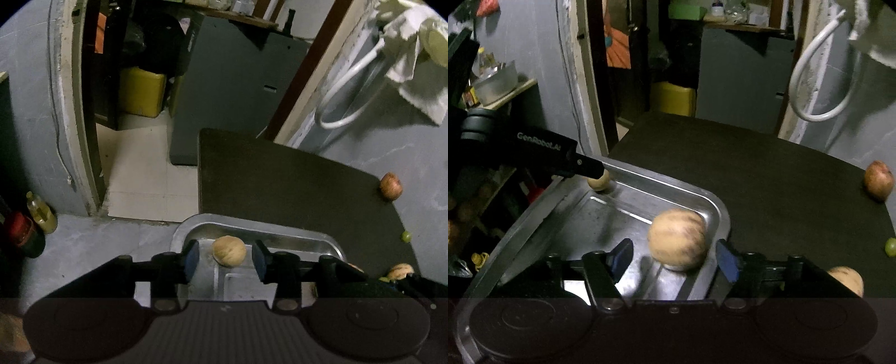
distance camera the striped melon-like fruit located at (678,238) 5.6 inches
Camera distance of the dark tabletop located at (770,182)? 10.0 inches
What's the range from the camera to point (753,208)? 8.9 inches
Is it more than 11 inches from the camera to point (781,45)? yes
